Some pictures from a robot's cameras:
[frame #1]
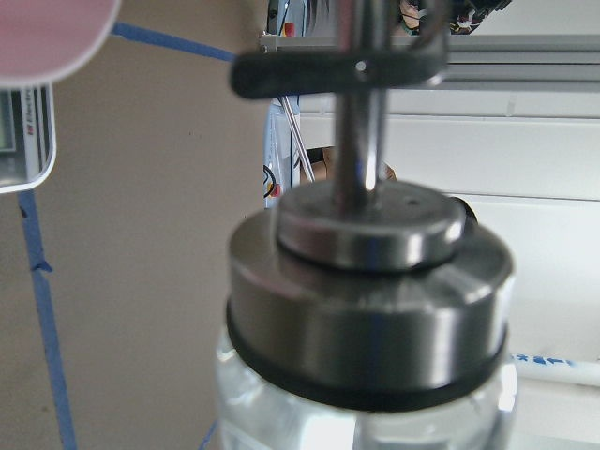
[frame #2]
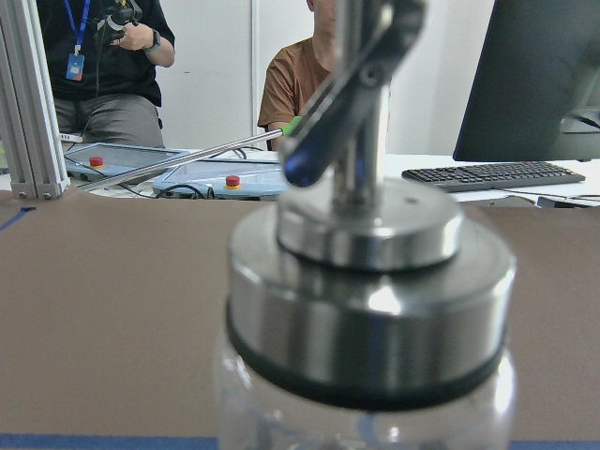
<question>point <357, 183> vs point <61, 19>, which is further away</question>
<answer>point <61, 19></answer>
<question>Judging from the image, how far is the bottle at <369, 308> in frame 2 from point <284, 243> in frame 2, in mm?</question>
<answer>53 mm</answer>
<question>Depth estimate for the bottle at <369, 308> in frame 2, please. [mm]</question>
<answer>170 mm</answer>
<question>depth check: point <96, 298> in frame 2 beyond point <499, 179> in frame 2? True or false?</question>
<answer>false</answer>
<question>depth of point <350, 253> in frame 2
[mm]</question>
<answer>184 mm</answer>
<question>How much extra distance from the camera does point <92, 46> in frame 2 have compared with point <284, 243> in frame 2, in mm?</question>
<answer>1311 mm</answer>
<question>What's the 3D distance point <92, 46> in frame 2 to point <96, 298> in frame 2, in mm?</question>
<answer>1429 mm</answer>
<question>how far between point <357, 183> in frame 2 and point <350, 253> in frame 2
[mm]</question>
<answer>31 mm</answer>
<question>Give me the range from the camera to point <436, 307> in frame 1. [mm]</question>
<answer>128 mm</answer>
